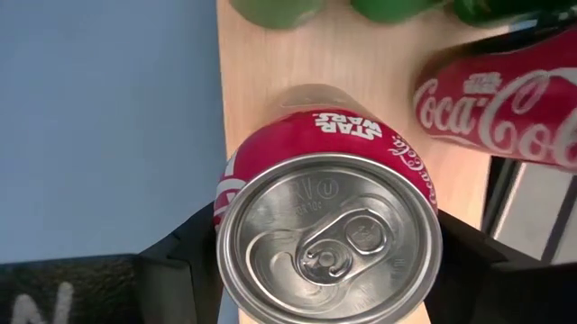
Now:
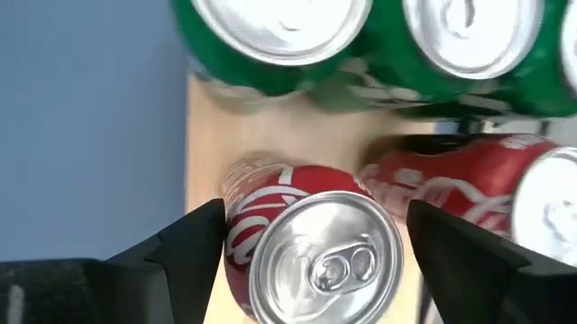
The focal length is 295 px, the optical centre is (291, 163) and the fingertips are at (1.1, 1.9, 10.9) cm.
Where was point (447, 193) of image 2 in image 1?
[543, 88]
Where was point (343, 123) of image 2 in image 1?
[394, 36]
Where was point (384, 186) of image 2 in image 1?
[446, 102]
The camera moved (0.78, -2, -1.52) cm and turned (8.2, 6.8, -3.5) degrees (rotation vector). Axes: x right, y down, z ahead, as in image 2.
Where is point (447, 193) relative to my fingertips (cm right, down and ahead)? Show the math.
Same point in image 1: (543, 88)
Lens distortion: small
Without the rotation = (543, 88) rotated by (-8.2, -6.8, 3.5) degrees = (486, 149)
Disparity in y = 149 - 193 = -44 px
Pixels from centre = 149 - 163 = -14 px
Depth = (focal length * move down - pixels from centre * move ahead) / disparity = (295 * (-2) - (-14) * (-1.52)) / (-44) = (-590 - 21.28) / (-44) = -611.28 / (-44) = 13.9 cm
Right of the camera: about 7.5 cm
Down from the camera: about 1.4 cm
From the fingertips = (right, down, depth) - fingertips = (7.5, 1.4, 13.9) - (1.1, 1.9, 10.9) = (6.4, -0.5, 3.0) cm
Is that point where the fingertips would close? no
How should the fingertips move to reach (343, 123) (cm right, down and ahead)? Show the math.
Same point in image 1: (394, 36)
Lens distortion: small
Without the rotation = (394, 36) rotated by (-8.2, -6.8, 3.5) degrees = (358, 92)
Disparity in y = 92 - 123 = -31 px
Pixels from centre = 92 - 163 = -71 px
Depth = (focal length * move down - pixels from centre * move ahead) / disparity = (295 * (-2) - (-71) * (-1.52)) / (-31) = (-590 - 107.92) / (-31) = -697.92 / (-31) = 22.5 cm
Right of the camera = (x - centre x) * depth / focal length = (343 - 291) * 22.5 / 295 = 4.0 cm
Down from the camera = (y - centre y) * depth / focal length = (123 - 163) * 22.5 / 295 = -3.1 cm
From the fingertips = (right, down, depth) - fingertips = (4.0, -3.1, 22.5) - (1.1, 1.9, 10.9) = (2.9, -5.0, 11.6) cm
Is that point where the fingertips would close? no
